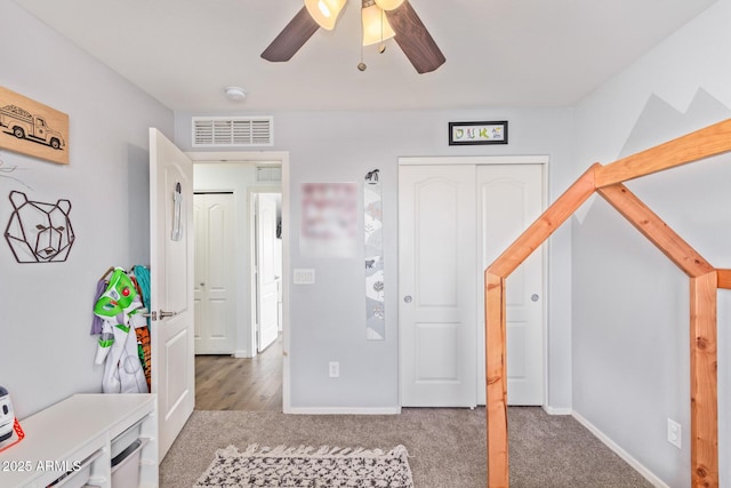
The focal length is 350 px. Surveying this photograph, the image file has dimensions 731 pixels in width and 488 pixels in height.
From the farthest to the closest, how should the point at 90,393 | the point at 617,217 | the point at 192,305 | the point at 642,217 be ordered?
1. the point at 192,305
2. the point at 617,217
3. the point at 90,393
4. the point at 642,217

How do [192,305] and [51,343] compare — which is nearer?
[51,343]

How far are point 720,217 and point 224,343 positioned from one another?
4.61 metres

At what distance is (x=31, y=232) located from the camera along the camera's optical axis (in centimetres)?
163

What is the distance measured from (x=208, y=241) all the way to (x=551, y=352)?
12.9 feet

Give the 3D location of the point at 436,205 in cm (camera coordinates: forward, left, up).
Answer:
(295, -60, 32)

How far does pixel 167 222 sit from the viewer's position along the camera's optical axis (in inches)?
90.5

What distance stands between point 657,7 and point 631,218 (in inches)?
39.5

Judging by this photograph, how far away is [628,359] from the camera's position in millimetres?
2232

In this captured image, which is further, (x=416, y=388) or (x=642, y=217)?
(x=416, y=388)

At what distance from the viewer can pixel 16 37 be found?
1.59 metres

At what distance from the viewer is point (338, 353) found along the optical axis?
9.45 feet

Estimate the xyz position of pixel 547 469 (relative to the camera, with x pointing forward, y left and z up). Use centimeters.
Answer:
(215, -111, -137)

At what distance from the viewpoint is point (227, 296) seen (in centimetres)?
440

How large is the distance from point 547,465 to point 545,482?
0.18 meters

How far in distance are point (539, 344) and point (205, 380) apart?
325 cm

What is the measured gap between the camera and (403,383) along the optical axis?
297 cm

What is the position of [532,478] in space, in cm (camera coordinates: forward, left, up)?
(207, -98, -138)

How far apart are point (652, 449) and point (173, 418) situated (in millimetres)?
3025

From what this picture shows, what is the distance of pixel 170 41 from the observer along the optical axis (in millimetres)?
1907

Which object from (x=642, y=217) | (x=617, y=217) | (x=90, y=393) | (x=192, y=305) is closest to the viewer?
(x=642, y=217)

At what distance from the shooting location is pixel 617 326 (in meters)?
2.34

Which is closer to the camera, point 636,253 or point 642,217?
point 642,217
